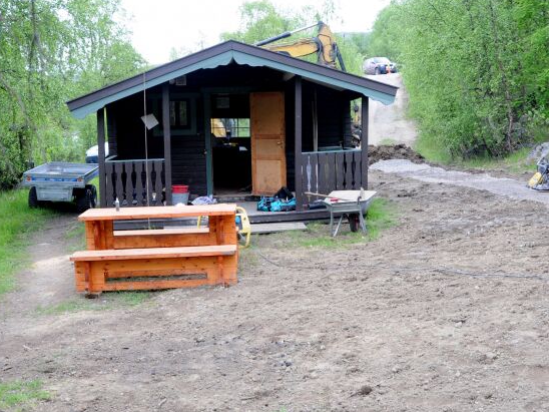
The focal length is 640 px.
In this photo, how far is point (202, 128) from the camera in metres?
13.5

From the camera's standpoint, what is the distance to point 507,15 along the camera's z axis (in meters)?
20.5

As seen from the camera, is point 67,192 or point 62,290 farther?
point 67,192

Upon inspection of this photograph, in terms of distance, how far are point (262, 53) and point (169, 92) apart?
290cm

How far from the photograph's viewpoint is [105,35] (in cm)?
2801

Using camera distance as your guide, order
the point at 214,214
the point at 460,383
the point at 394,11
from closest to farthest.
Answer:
the point at 460,383, the point at 214,214, the point at 394,11

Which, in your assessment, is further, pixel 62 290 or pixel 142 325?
pixel 62 290

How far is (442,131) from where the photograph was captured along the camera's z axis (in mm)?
22898

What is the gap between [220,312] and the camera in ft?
22.5

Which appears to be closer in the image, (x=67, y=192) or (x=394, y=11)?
(x=67, y=192)

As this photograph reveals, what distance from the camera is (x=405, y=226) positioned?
35.0 ft

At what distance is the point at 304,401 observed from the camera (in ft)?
14.6

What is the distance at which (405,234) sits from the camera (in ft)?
33.0

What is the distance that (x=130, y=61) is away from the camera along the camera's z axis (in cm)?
2711

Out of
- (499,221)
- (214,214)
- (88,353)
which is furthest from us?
(499,221)

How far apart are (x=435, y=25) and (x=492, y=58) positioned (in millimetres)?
2701

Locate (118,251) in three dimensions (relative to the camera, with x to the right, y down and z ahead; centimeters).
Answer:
(-183, 53, 784)

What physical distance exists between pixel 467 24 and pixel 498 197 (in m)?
10.1

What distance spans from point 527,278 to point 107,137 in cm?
931

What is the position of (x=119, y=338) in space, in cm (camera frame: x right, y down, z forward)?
(-145, 125, 625)

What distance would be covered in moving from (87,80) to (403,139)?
2104cm

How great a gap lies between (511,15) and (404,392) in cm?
1937

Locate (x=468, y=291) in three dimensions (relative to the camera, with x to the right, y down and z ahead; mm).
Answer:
(2002, 880, 6483)
